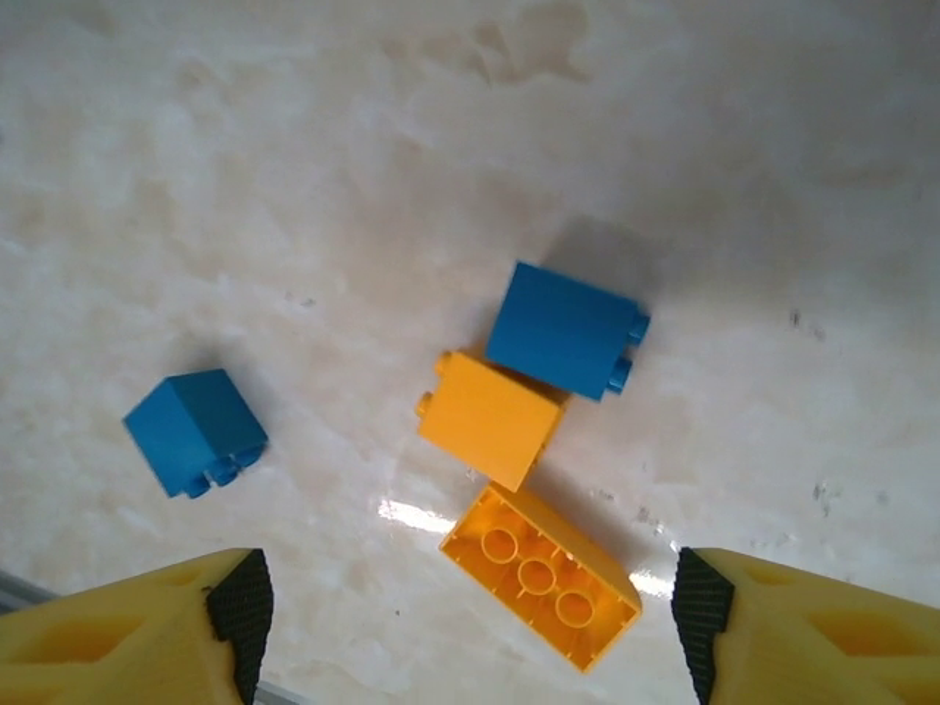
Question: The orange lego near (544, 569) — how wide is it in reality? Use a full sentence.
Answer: The orange lego near (544, 569) is roughly 1.4 in across.

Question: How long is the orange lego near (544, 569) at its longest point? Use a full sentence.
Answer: The estimate for the length of the orange lego near (544, 569) is 2.5 in.

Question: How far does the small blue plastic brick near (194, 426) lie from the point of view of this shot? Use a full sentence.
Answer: The camera sees the small blue plastic brick near (194, 426) at a depth of 8.7 in.

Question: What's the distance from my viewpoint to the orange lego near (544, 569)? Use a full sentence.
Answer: The orange lego near (544, 569) appears at a camera distance of 7.7 in.

